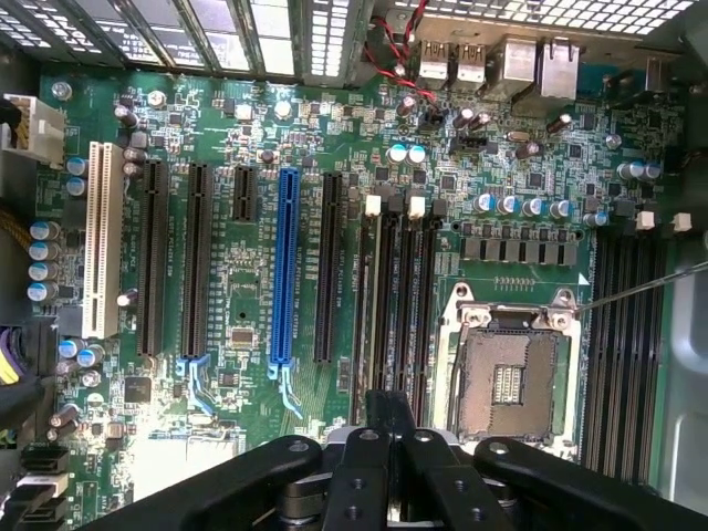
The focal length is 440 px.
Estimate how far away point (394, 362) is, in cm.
21.5
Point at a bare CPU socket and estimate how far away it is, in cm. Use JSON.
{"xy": [508, 376], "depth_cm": 22.2}
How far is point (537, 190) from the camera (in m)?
0.222
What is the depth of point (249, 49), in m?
0.178
